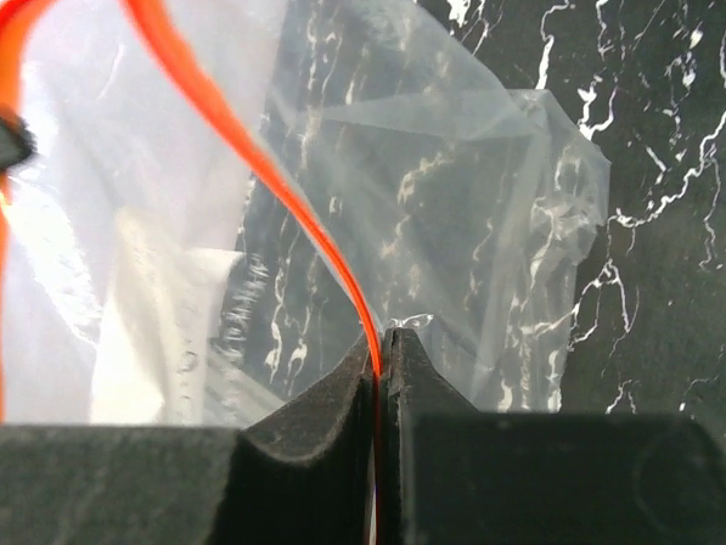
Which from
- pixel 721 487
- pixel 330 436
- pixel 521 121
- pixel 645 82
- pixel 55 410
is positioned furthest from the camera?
pixel 55 410

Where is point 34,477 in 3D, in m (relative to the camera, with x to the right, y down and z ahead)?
(-0.020, 0.012, 0.033)

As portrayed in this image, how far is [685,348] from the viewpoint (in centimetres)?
25.0

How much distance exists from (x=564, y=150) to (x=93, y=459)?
324 millimetres

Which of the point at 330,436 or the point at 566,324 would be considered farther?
the point at 566,324

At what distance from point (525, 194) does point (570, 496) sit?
1.048ft

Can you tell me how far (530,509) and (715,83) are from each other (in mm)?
304

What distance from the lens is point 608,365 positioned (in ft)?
0.91

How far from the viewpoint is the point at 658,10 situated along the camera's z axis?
28.1 cm

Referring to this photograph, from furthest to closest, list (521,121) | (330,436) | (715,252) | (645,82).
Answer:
(521,121) → (645,82) → (715,252) → (330,436)

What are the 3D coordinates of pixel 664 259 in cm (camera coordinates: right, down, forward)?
(15.9, -0.7, 26.3)

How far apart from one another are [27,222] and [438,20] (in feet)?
1.35

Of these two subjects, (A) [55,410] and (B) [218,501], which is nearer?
(B) [218,501]

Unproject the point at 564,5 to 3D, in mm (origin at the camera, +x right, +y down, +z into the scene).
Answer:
(129, -171, 326)

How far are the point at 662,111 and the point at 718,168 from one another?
4.6 centimetres

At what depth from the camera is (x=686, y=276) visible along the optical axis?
25.4 centimetres

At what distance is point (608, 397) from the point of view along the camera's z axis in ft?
0.91

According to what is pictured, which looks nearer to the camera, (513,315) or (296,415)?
(296,415)

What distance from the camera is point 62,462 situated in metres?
0.03

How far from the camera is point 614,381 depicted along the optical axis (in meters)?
0.28

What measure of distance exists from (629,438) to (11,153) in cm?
16.4

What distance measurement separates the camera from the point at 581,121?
30.8cm

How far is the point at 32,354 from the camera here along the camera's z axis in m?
0.54
